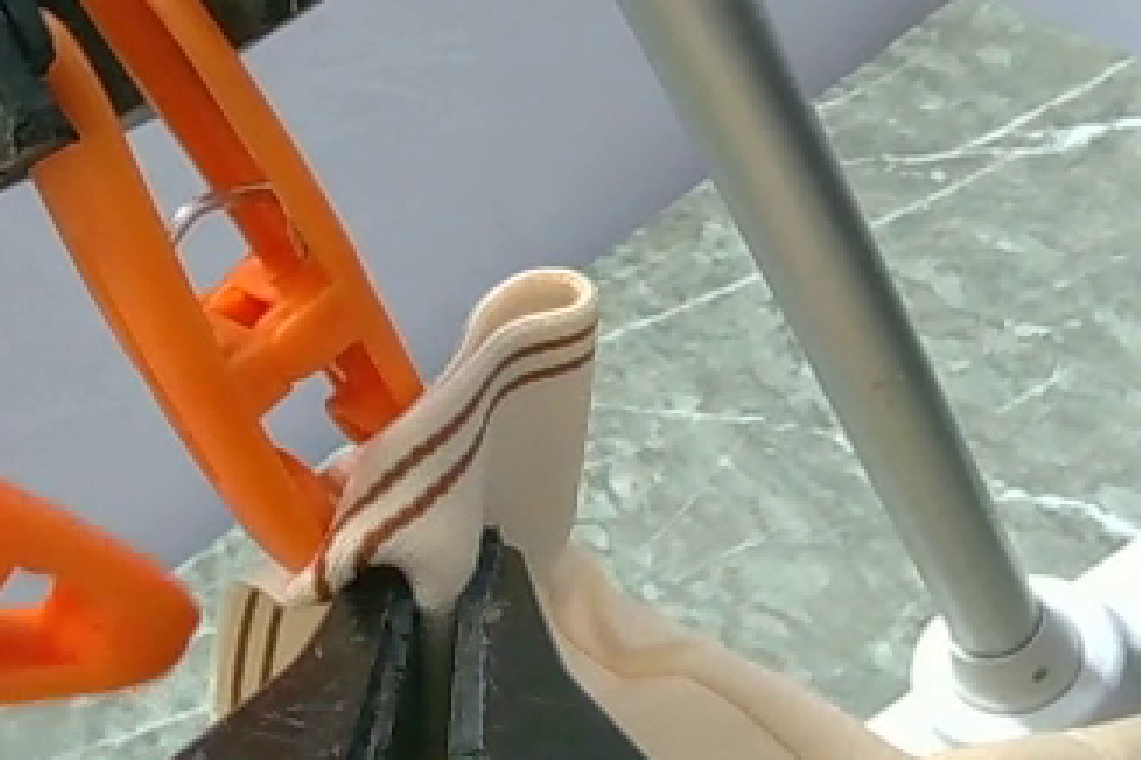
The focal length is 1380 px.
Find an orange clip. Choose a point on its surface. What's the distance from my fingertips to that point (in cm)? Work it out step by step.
Where the fingertips would meet: at (448, 578), depth ≈ 14.9 cm
Orange clip: at (295, 316), depth ≈ 11.9 cm
Forward = object depth - fingertip depth = 11.9 - 14.9 = -3.0 cm
Right of the fingertips ≈ -1.2 cm
Down from the fingertips ≈ -2.6 cm
Total distance = sqrt(forward^2 + right^2 + down^2) = sqrt((-3.0)^2 + (-1.2)^2 + (-2.6)^2) = 4.1 cm
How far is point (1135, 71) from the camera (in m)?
0.543
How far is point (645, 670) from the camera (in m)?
0.160
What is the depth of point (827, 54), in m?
0.658
